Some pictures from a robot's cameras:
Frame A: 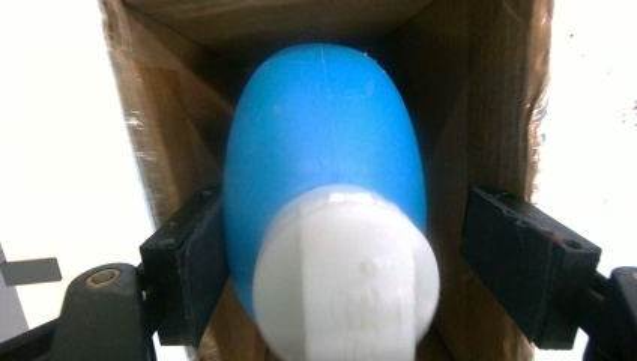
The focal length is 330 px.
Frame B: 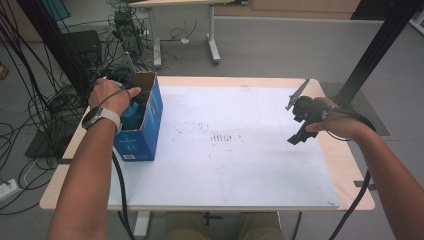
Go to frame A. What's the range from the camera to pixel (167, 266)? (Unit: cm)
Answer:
6.2 cm
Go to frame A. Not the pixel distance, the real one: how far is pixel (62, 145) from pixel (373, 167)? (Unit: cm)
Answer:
27.4 cm
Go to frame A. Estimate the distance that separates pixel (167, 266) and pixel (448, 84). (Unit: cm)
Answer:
10.2 cm
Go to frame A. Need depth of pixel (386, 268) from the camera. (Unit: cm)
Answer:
6.0 cm
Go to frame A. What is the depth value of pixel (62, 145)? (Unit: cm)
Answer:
25.0 cm
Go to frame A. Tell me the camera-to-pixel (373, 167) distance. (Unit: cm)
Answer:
7.6 cm
